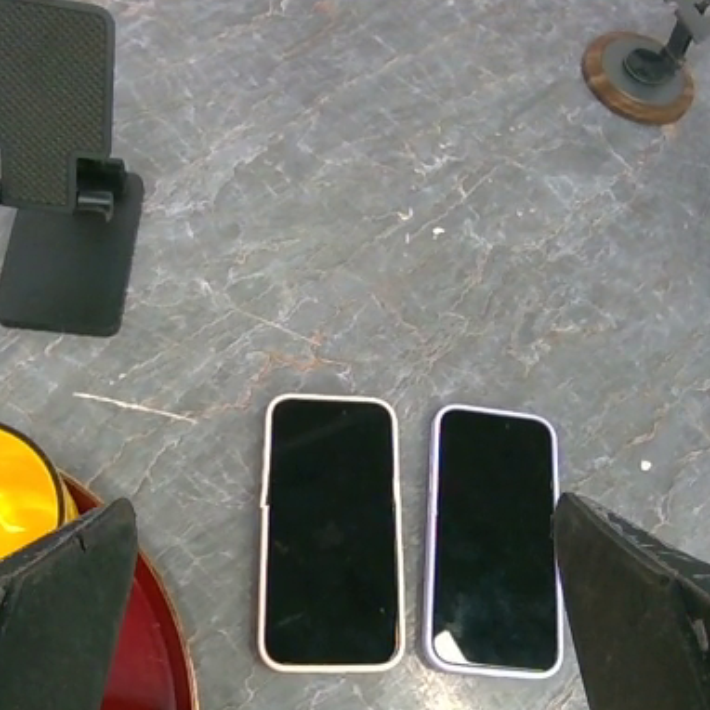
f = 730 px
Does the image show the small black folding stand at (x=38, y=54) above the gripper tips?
Yes
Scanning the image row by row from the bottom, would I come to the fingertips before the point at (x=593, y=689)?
No
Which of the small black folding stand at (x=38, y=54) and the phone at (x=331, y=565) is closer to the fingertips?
The phone
